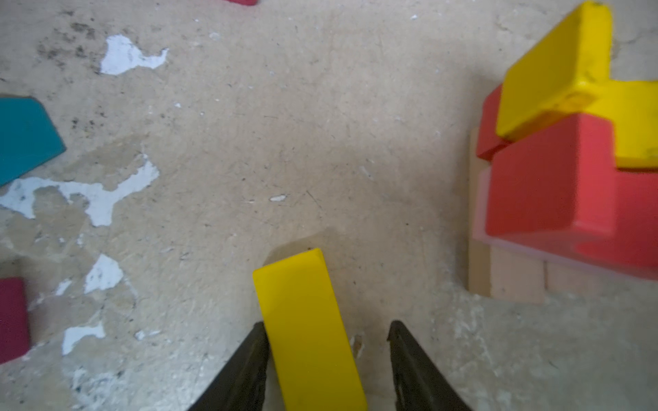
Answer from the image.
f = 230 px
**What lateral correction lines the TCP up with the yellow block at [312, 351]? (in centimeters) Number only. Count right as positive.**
-0.5

